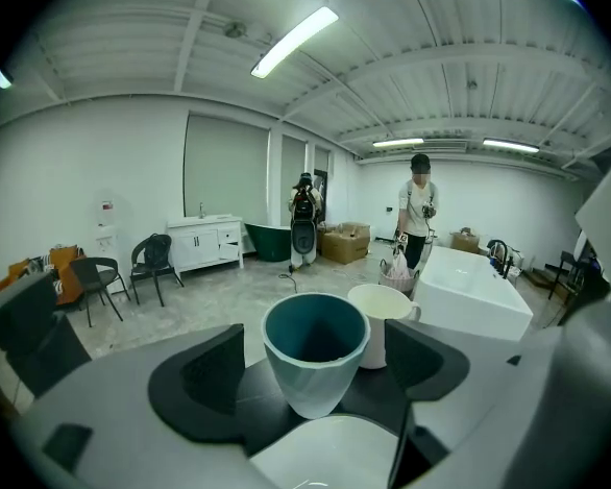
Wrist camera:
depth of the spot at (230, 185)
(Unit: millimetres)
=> Approximately 2587 millimetres.
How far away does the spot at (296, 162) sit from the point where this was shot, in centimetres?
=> It's roughly 342.2 centimetres from the lens.
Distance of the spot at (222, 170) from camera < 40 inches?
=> No.
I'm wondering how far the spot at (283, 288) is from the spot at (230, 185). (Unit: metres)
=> approx 2.034 metres
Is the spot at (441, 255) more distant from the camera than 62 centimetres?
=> Yes.
